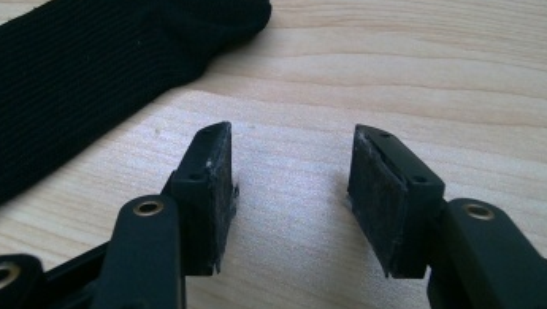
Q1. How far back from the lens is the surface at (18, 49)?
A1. 5.0 inches.

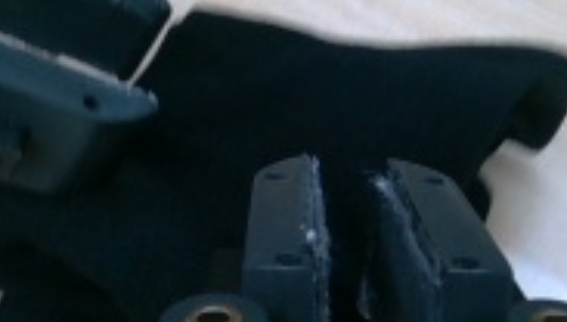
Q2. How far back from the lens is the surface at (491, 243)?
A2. 3.1 inches.

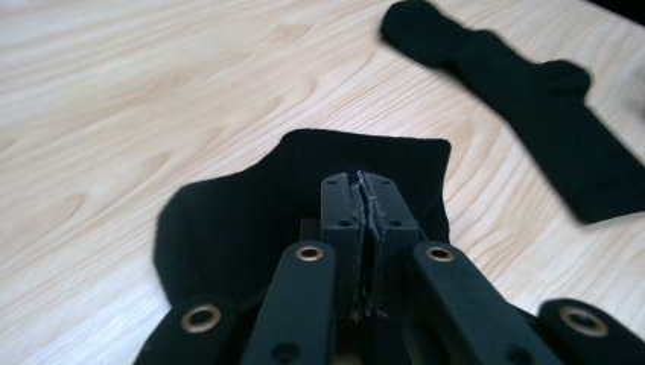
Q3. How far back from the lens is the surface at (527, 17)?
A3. 13.4 inches.

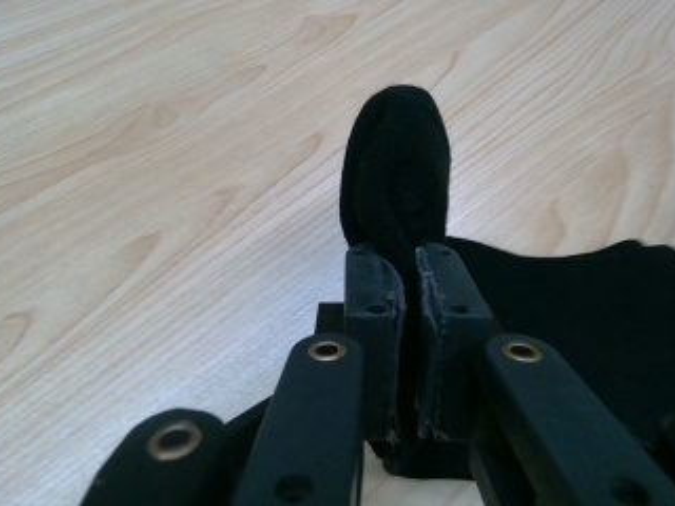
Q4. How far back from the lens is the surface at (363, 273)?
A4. 3.7 inches.

